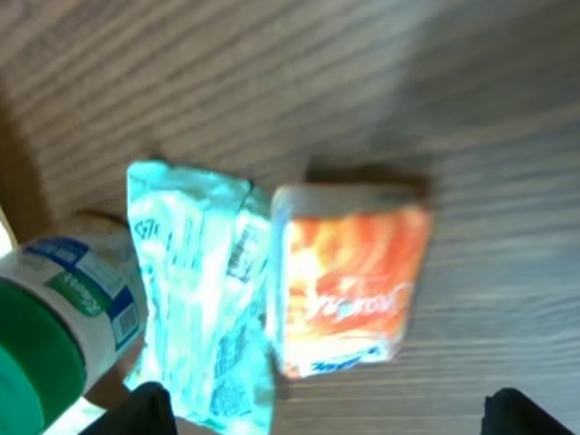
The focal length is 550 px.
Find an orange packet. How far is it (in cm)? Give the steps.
Pixel: (351, 228)
Opposite edges: (271, 279), (416, 282)
Apparent size = sqrt((416 - 271)**2 + (282 - 279)**2) = 145 px
Physical size ~ 5.2 cm
Depth = focal length * physical size / apparent size = 550 * 5.2 / 145 = 19.7 cm
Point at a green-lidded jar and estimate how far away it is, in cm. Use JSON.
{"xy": [17, 338], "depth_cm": 19.8}
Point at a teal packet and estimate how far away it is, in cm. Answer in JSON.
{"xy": [196, 208], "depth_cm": 22.5}
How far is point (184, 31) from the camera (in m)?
0.211
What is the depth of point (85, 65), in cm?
23.2
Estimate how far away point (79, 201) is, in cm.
26.7
